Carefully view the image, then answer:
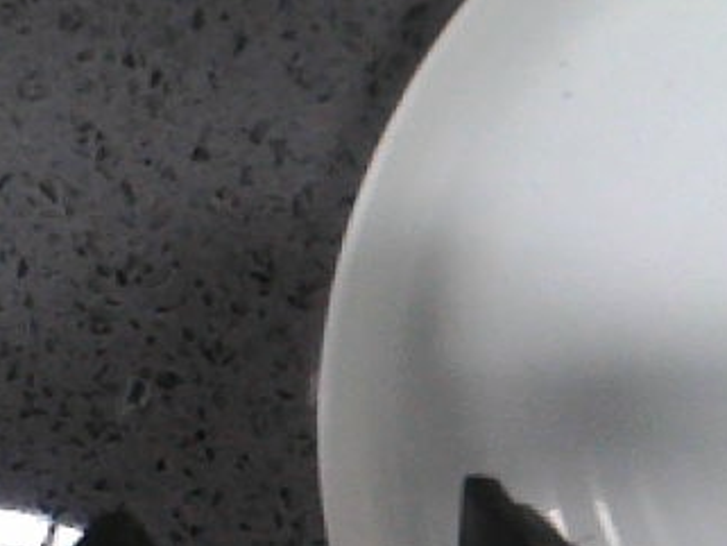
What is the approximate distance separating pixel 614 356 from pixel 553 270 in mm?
16

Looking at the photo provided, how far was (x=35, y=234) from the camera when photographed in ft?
0.539

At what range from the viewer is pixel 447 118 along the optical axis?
0.500ft

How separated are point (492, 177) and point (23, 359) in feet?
0.244

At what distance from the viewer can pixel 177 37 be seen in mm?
166

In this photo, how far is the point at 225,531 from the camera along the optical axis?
0.166 meters

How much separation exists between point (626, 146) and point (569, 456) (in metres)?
0.047

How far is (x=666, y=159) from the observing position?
16.8cm

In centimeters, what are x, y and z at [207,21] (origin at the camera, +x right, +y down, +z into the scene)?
(-2.3, -3.7, 16.6)

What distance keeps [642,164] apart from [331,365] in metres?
0.055

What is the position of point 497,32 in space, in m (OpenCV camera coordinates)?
(0.018, -0.032, 0.152)

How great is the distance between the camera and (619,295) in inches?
6.63

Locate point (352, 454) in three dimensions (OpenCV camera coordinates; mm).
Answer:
(-2, 27, 164)

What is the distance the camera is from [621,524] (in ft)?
0.555

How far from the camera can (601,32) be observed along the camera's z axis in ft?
0.530

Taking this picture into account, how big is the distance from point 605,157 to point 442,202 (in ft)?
0.087

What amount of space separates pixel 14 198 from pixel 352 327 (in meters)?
0.054

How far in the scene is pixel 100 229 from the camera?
0.165 meters
